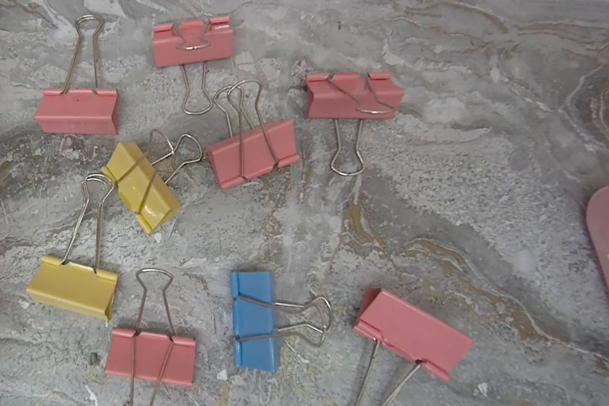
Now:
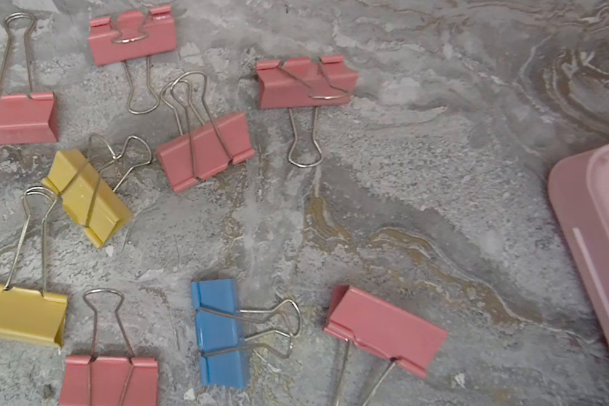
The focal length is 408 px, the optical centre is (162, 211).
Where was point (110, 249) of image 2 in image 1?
[158, 236]
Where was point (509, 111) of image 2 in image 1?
[553, 137]
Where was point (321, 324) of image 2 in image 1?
[351, 322]
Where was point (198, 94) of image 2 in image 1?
[250, 101]
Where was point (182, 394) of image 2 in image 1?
[215, 373]
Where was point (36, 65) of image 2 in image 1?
[102, 64]
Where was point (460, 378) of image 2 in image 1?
[482, 387]
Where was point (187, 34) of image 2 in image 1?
[243, 44]
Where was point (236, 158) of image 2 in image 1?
[281, 162]
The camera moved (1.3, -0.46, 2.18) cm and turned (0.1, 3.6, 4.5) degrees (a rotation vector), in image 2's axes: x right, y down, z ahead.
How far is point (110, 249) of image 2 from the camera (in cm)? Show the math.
Same point in image 1: (158, 236)
Lens distortion: small
Without the rotation = (158, 236) rotated by (-0.1, -3.6, -4.5) degrees = (134, 238)
Disparity in x = 134 - 110 = 24 px
Pixels from centre = 134 - 162 = -28 px
Depth = (focal length * move right - pixels from centre * move ahead) / disparity = (408 * 1.3 - (-28) * 2.18) / 24 = (530.4 - (-61.04)) / 24 = 591.44 / 24 = 24.6 cm
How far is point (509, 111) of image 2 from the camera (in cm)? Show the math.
Same point in image 1: (553, 137)
Lens distortion: small, but non-square pixels can throw off triangulation
Estimated depth ~ 23.5 cm
